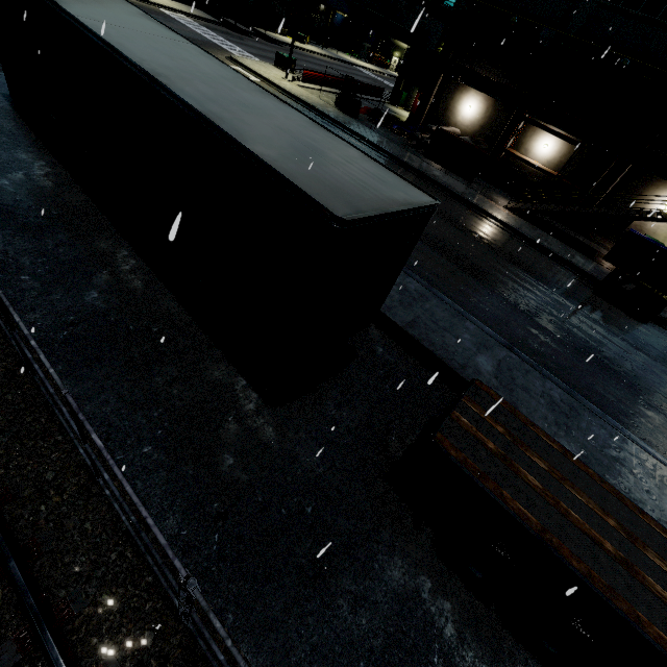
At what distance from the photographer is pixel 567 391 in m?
9.30

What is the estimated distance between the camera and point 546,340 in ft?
38.0

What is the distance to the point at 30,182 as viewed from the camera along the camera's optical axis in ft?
29.3

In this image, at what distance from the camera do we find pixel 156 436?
18.0 ft

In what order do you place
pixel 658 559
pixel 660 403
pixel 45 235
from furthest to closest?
pixel 660 403, pixel 45 235, pixel 658 559

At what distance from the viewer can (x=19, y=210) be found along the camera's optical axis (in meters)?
7.90

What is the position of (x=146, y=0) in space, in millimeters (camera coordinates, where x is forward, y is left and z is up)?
(33344, 18704, 33292)

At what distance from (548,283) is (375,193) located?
1389 cm

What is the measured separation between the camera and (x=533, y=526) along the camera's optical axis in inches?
185

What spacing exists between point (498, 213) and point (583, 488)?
18.5 m

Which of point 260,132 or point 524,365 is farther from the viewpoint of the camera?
point 524,365

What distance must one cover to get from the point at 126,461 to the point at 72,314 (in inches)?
136

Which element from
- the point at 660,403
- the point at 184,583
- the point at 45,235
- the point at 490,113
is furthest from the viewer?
the point at 490,113

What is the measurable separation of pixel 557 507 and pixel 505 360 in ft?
16.4

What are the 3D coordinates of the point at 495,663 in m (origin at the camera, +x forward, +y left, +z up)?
(4.82, -2.34, -4.77)

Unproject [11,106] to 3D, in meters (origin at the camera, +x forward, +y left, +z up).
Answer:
(11.38, 10.97, 7.73)

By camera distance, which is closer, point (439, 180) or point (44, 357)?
point (44, 357)

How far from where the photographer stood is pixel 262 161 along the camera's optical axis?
4391 mm

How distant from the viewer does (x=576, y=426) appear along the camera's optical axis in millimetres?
8398

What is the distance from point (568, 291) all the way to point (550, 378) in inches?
328

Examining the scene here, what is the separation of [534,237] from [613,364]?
31.8 ft

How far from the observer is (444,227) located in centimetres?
1609

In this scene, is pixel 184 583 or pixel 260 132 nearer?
pixel 184 583
